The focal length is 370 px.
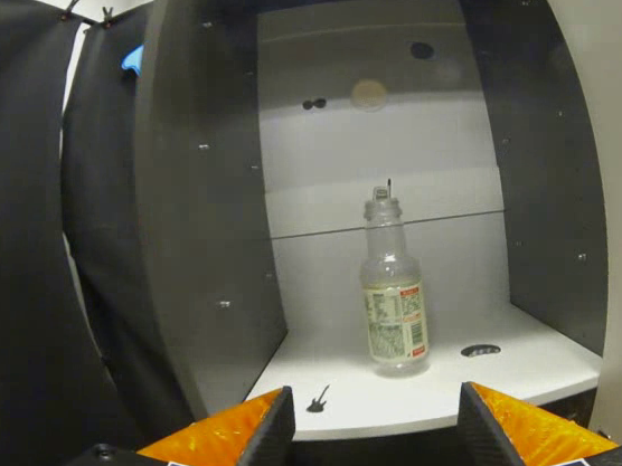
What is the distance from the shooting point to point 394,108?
507mm

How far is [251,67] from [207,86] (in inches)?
7.54

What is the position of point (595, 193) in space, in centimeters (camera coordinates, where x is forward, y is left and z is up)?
(23.9, -24.6, 4.1)

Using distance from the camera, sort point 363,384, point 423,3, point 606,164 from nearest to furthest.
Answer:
point 606,164 < point 363,384 < point 423,3

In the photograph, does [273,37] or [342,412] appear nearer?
[342,412]

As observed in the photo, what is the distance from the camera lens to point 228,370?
309 mm

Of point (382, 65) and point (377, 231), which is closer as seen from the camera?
point (377, 231)

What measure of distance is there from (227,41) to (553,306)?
55.6 centimetres

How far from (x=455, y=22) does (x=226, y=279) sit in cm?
57.8

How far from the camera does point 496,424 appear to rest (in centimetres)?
9.5

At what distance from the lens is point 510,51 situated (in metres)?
0.348

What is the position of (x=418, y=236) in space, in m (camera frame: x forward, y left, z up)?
(0.511, -0.159, -0.006)

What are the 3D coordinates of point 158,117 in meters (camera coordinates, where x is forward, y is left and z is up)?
(0.246, 0.122, 0.098)

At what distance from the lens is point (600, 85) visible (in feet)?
0.640

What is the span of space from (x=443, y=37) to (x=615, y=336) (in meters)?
0.557

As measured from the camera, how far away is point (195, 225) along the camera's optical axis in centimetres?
30.3

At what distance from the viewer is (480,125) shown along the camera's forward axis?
1.600 ft

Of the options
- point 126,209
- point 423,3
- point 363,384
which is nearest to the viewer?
point 363,384

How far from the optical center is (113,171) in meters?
0.787

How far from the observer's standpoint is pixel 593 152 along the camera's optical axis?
23.0 centimetres

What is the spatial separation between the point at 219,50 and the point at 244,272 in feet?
0.983

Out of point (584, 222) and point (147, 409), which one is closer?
point (584, 222)

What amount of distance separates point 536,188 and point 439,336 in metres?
0.248
